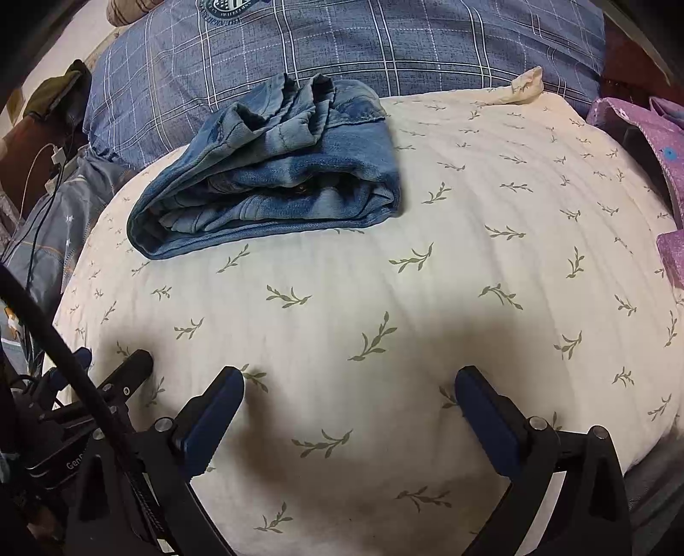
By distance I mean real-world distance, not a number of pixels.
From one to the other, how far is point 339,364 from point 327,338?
0.047ft

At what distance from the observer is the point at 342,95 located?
198 mm

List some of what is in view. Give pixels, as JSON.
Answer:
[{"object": "black cable", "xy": [64, 364]}]

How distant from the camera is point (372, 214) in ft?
0.521

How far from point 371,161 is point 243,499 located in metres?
0.193

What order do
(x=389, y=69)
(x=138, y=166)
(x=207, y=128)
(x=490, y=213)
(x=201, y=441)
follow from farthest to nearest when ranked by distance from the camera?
(x=138, y=166), (x=389, y=69), (x=207, y=128), (x=490, y=213), (x=201, y=441)

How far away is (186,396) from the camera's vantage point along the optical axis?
12.2cm

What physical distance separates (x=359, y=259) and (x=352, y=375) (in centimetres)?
6.5

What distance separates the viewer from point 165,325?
149 millimetres

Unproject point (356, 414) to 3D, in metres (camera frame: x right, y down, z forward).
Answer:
(0.004, 0.054, 0.108)

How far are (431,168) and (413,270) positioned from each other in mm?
100

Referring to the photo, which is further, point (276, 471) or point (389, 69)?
point (389, 69)

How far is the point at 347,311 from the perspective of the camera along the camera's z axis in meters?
0.133

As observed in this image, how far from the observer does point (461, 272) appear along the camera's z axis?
132mm

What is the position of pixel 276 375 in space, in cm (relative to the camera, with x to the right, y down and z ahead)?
(-3.5, 4.1, 12.2)

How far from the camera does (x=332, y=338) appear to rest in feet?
0.417

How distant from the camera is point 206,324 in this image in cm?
14.3

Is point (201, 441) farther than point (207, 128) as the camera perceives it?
No
